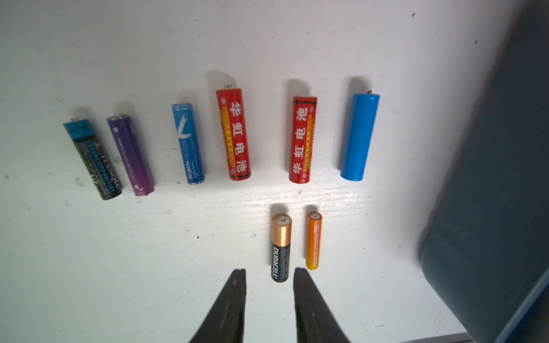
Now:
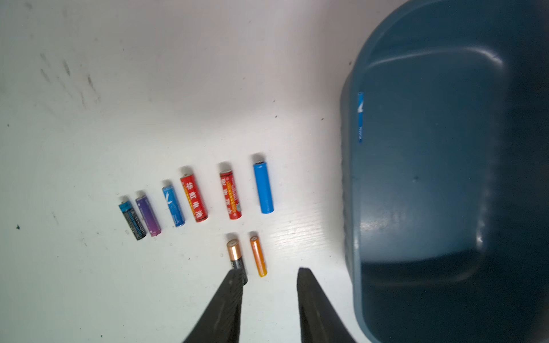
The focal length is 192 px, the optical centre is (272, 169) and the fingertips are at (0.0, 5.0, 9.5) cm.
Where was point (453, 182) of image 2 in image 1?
out of view
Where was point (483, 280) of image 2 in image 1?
out of view
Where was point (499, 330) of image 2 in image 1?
out of view
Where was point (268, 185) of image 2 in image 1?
[370, 136]
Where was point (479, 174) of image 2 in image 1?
out of view
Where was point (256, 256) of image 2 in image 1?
[310, 241]
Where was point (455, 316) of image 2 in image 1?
out of view
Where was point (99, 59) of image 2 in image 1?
out of view
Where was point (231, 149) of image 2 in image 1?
[319, 58]
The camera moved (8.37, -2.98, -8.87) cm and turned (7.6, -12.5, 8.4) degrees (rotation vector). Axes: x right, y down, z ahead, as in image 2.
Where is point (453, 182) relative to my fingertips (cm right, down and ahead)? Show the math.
Same point in image 1: out of view, so can't triangulate
Depth ≈ 18.7 cm
Right of the camera = (x - centre x) · depth / focal length = (453 - 272) · 18.7 / 192 = 17.6 cm
Down from the camera = (y - centre y) · depth / focal length = (182 - 169) · 18.7 / 192 = 1.3 cm
From the fingertips = (right, down, depth) - fingertips = (17.6, 1.3, 18.7) - (0.0, 5.0, 9.5) = (17.6, -3.7, 9.2) cm
If I closed now, would that point be between the fingertips? no
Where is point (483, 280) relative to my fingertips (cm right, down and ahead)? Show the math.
Same point in image 1: out of view, so can't triangulate
Depth ≈ 18.6 cm
Right of the camera ≈ 20.5 cm
Down from the camera ≈ 10.1 cm
From the fingertips = (right, down, depth) - fingertips = (20.5, 10.1, 18.6) - (0.0, 5.0, 9.5) = (20.5, 5.1, 9.1) cm
If I closed now, would that point be between the fingertips? no
